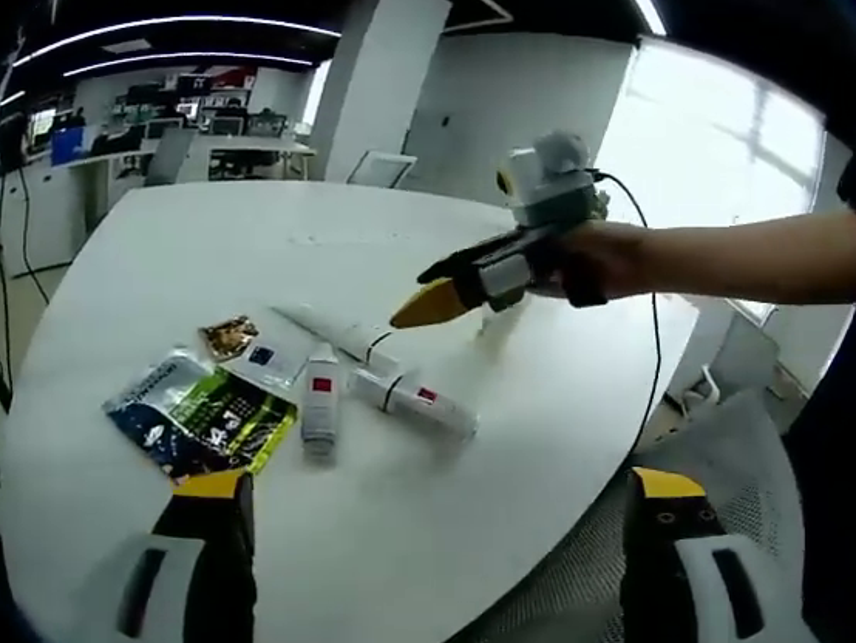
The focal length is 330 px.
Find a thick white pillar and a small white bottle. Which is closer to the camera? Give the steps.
Thick white pillar: pixel (359, 108), depth ≈ 232.8 cm
Small white bottle: pixel (396, 394), depth ≈ 27.7 cm
Depths: 27.7 < 232.8
Closer to the camera: small white bottle
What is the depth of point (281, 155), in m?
2.71
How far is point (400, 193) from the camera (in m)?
1.17
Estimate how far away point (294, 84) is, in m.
4.71
